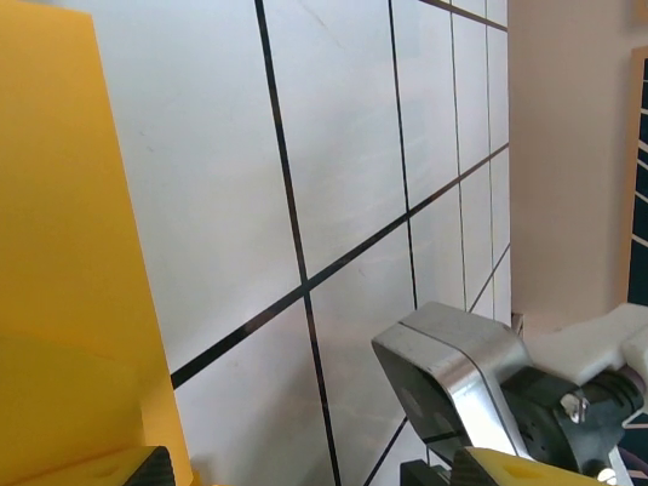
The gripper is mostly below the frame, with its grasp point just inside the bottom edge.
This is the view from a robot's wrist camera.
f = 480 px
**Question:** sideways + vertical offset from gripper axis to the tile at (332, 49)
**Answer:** Aligning the claw with the tile at (332, 49) in the tool frame takes 0.8 centimetres right and 7.5 centimetres up.

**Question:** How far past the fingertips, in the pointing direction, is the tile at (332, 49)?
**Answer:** The along-axis distance from the fingertips to the tile at (332, 49) works out to 11.7 centimetres.

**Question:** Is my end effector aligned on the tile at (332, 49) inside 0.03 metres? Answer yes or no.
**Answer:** No.

